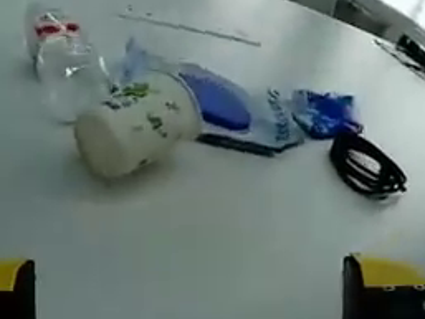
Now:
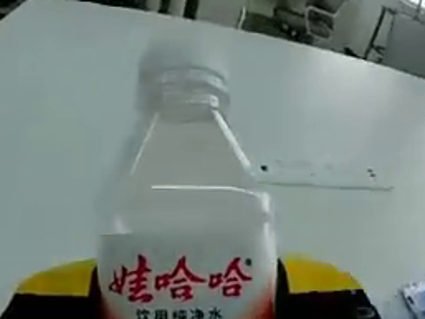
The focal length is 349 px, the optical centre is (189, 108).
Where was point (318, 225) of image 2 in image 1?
[192, 47]
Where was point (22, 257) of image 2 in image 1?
out of view
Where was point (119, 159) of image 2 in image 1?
[39, 1]
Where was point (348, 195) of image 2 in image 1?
[218, 39]
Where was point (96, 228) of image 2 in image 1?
[24, 28]
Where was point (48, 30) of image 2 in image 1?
out of view
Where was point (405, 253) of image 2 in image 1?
[271, 76]
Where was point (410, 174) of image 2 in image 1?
[277, 43]
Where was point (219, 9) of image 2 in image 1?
out of view
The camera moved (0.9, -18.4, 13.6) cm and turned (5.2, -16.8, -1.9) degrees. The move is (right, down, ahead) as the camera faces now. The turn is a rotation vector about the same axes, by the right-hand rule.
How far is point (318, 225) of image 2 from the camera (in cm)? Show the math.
Same point in image 1: (192, 47)
Lens distortion: too large to triangulate
Depth ≈ 38.4 cm
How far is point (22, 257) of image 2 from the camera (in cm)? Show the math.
Same point in image 1: out of view, so can't triangulate
Depth ≈ 26.7 cm
